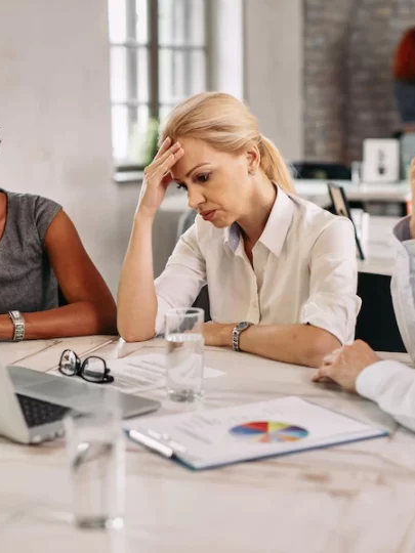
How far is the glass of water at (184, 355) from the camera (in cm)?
135.5
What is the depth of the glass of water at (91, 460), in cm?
90.0
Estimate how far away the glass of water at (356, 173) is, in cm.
496.9
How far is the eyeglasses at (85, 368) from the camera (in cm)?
150.5
